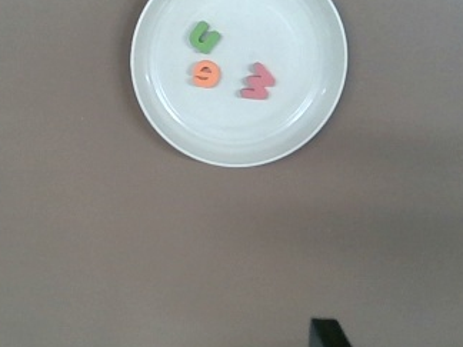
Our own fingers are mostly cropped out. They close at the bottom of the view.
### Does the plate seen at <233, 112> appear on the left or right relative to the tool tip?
right

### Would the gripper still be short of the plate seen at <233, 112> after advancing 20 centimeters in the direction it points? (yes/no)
Yes

